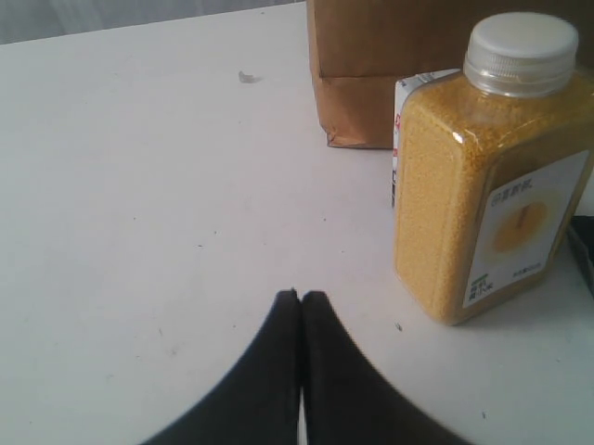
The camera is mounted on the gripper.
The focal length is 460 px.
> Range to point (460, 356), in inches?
8.5
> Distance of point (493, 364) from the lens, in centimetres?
21.2
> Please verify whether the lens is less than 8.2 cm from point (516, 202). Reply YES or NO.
NO
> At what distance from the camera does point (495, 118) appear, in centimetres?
16.4
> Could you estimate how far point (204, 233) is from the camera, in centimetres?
29.9
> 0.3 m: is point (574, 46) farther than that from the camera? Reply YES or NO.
NO
